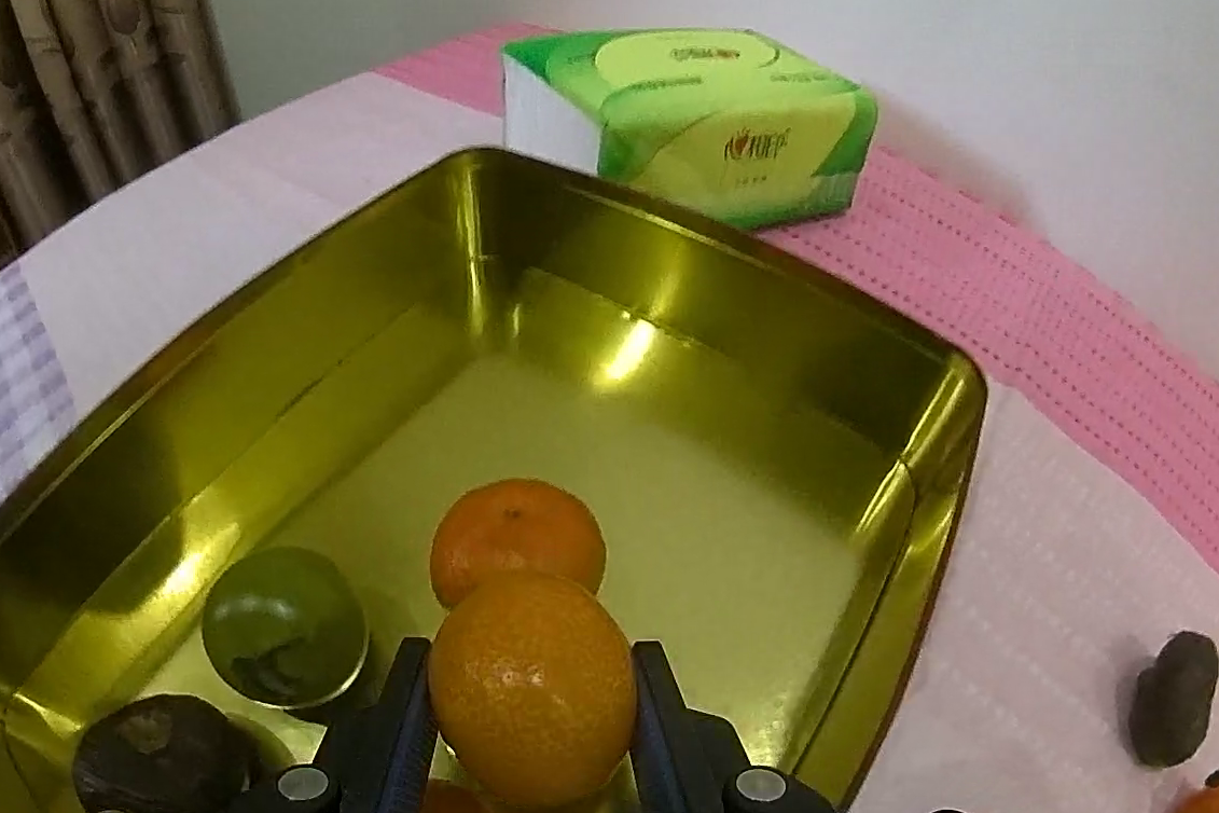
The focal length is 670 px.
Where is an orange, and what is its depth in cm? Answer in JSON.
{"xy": [534, 697], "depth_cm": 9.9}
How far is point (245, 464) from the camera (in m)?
0.188
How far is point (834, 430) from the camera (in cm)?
18.8
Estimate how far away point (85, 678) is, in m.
0.150
